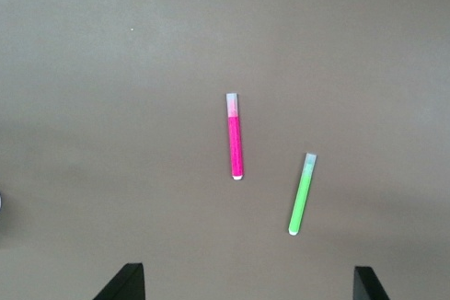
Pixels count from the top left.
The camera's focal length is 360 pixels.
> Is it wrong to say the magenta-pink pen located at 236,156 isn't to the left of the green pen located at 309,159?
yes
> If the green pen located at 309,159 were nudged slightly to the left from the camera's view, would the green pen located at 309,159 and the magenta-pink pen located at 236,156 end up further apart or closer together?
closer together
